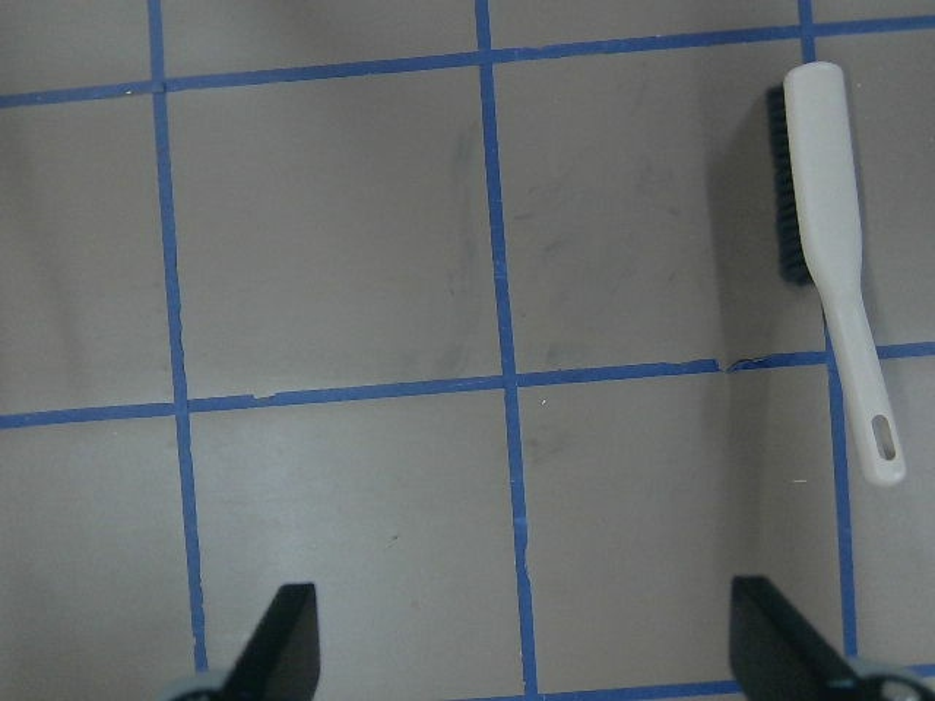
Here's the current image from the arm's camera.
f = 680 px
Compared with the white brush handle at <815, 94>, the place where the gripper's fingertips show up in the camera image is lower.
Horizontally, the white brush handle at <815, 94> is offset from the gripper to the right.
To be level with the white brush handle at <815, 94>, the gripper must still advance 12.2 inches.
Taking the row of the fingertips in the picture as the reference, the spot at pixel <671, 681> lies below it.
